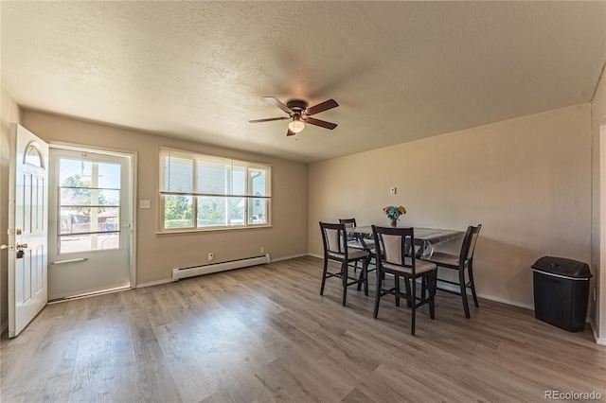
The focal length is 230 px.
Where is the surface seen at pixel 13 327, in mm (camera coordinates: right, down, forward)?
(-2712, 1185, 2148)

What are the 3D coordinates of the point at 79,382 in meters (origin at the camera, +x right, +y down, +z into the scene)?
(-1.59, 1.29, 1.63)

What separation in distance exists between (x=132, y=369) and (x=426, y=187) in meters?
4.23

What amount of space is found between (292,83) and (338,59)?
0.52 m

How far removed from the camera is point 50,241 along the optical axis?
120 inches

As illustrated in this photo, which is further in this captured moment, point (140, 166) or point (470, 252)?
point (140, 166)

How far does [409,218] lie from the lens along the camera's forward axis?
4.02m

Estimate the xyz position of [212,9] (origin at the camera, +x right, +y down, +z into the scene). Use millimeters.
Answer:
(-535, -1135, 1356)

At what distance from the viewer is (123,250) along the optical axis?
3.56m

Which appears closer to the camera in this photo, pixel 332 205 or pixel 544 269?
pixel 544 269

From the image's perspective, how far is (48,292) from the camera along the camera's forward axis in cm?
300

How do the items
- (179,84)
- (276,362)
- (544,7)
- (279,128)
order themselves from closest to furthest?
(544,7) → (276,362) → (179,84) → (279,128)

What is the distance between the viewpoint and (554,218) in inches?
107

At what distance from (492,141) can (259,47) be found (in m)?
3.30

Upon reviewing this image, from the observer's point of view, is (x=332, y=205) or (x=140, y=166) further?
(x=332, y=205)

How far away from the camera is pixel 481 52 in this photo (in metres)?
1.72

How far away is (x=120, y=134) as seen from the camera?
3.42m

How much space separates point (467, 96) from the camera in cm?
240

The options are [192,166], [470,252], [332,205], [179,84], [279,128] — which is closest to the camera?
[179,84]

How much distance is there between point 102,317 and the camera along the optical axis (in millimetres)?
2594

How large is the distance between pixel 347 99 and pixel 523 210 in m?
2.67

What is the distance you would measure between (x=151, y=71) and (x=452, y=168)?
398 cm

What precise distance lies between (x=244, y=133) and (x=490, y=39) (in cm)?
301
